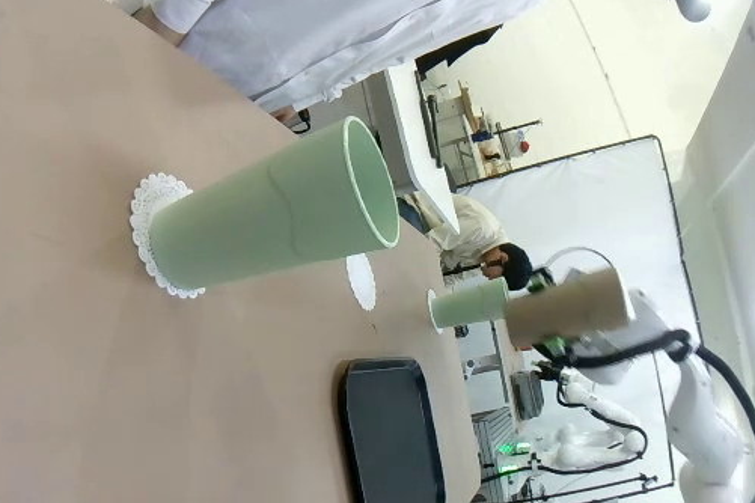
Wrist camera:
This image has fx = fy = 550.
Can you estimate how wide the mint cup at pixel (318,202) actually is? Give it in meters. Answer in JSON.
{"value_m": 0.070}

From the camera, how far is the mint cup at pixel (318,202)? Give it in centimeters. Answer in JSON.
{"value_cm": 30.6}

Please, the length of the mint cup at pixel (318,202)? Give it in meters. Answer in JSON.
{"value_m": 0.172}

